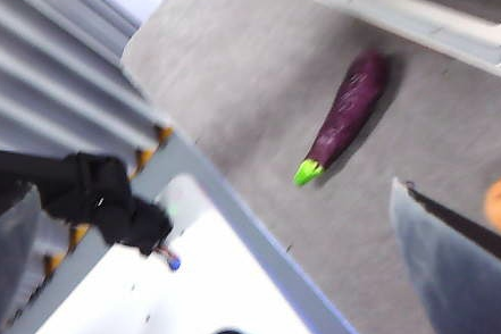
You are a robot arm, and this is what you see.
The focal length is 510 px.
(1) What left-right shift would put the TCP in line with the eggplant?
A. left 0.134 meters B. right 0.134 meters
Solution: B
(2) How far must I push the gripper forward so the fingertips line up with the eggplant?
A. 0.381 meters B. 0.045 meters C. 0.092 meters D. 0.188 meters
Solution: A
